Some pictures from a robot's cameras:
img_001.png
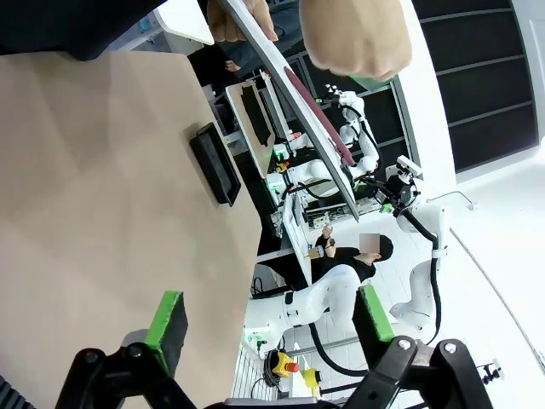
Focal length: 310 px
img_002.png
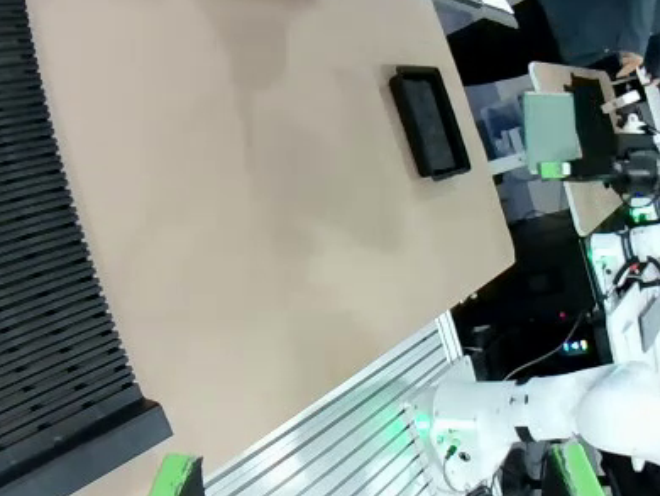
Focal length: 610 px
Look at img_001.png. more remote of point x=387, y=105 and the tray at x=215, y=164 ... point x=387, y=105
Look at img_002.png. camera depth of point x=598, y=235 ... 7 ft
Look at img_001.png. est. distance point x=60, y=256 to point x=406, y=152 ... 17 ft
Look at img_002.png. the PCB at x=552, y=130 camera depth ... 3 ft
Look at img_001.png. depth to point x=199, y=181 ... 2 ft
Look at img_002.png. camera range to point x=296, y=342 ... 2 ft
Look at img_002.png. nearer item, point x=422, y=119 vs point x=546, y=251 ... point x=422, y=119
